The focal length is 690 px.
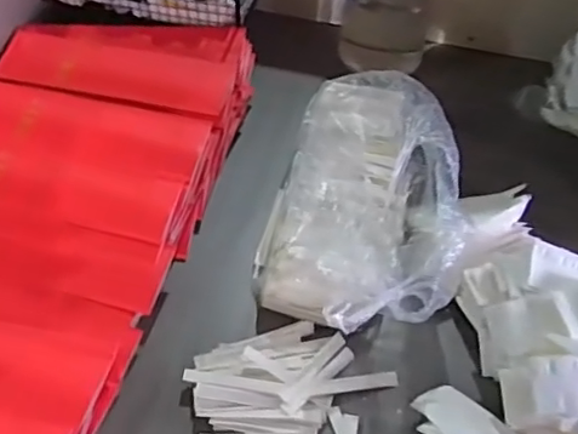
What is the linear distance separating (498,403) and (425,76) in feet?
1.707

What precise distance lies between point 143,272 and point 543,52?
0.565 metres

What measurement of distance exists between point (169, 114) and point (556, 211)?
48.4 centimetres

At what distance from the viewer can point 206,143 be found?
729 mm

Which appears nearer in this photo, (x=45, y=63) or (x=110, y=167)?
(x=110, y=167)

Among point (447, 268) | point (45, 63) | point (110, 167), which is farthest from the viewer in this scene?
point (45, 63)

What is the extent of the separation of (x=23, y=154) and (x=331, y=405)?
402 millimetres

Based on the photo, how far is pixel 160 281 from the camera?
2.160 feet

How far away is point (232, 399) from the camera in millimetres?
606

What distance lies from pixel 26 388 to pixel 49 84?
13.32 inches

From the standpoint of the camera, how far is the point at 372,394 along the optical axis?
2.031ft

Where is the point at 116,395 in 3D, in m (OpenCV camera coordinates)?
(-0.152, 0.158, 0.608)

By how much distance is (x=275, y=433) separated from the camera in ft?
1.959

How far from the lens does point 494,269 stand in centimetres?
64.7

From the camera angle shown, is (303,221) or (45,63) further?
(45,63)

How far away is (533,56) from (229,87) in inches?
15.50

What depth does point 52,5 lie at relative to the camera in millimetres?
883

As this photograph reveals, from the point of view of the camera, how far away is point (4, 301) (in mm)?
646

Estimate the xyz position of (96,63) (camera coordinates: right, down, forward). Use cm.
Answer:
(-21.8, -17.4, 77.9)

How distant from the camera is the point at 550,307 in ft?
1.993

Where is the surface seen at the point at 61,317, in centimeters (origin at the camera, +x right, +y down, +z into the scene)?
(-21.2, 9.3, 64.0)

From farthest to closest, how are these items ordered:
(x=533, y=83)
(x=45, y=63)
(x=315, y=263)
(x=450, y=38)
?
(x=450, y=38), (x=533, y=83), (x=45, y=63), (x=315, y=263)
